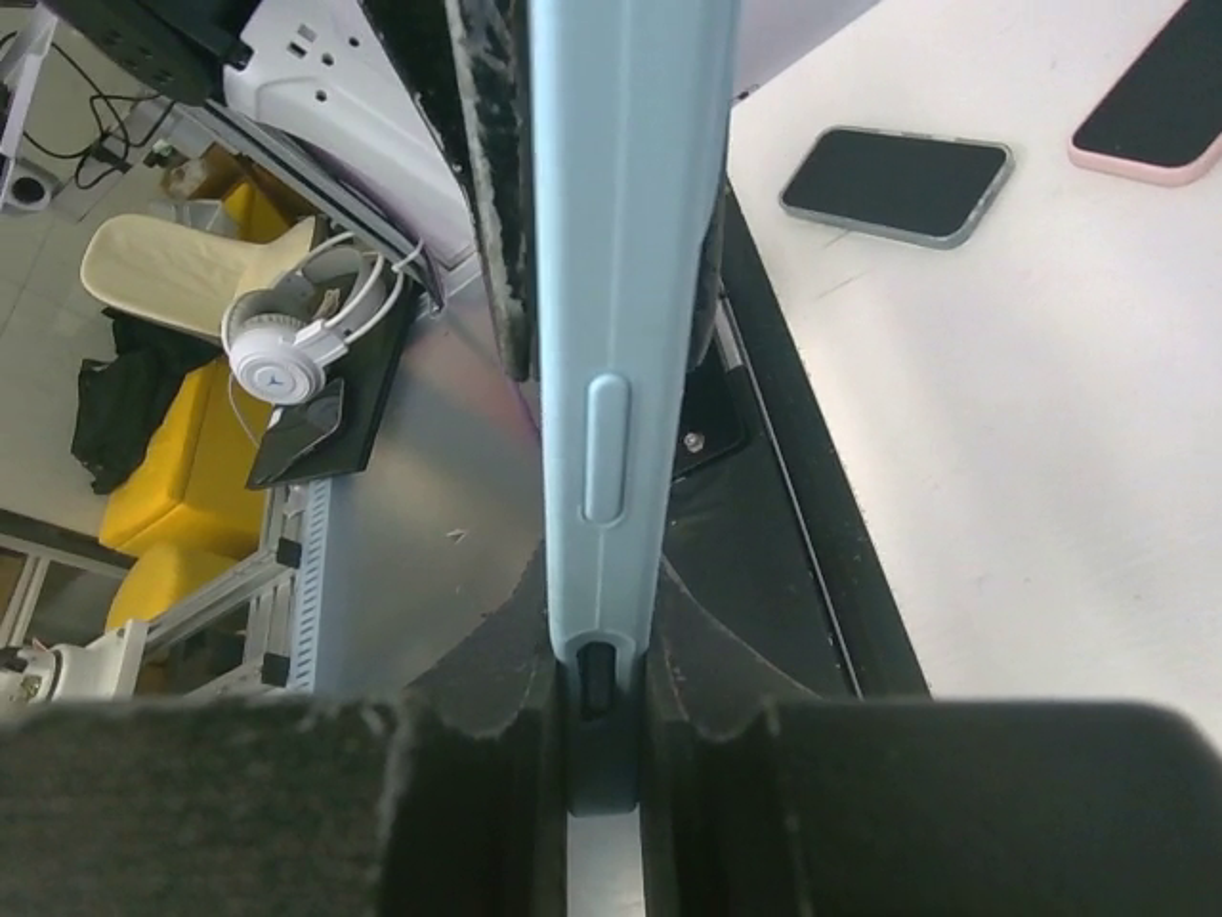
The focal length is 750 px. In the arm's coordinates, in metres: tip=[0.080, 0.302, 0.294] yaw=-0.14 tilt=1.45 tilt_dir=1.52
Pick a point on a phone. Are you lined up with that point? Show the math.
Phone: pixel (913, 190)
Spot straight below the gripper: (955, 758)
Offset right in the picture ≈ 0.055 m (as if seen from straight overhead; perspective puts the point's pixel left of the landing spot)
Offset up in the picture ≈ 0.348 m
Picture right, in the arm's axes = (cos(yaw), sin(yaw)) = (cos(-0.14), sin(-0.14)) = (0.990, -0.140)
Picture up, in the arm's axes = (-sin(yaw), cos(yaw)) = (0.140, 0.990)
Move = offset right × picture right + offset up × picture up = 0.055 × (0.990, -0.140) + 0.348 × (0.140, 0.990) = (0.103, 0.337) m
Target = tip + move = (0.080, 0.302) + (0.103, 0.337) = (0.183, 0.639) m
Distance to move = √(0.103² + 0.337²) = 0.352 m
Lined up (within 0.02 m)? 0.352 ≥ 0.02, so no
